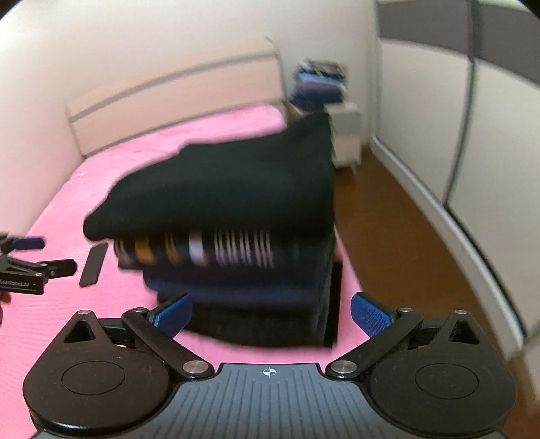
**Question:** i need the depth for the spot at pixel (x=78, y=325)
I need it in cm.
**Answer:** Roughly 6.8 centimetres from the viewpoint.

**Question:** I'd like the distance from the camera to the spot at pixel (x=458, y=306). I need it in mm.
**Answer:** It's 840 millimetres away.

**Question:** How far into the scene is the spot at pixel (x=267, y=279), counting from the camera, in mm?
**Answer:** 304 millimetres.

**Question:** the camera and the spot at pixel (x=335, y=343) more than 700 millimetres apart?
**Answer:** no

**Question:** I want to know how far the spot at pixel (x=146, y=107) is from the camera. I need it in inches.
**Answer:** 56.4 inches or so.

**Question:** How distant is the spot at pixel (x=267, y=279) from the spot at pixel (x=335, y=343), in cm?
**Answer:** roughly 21.4 centimetres

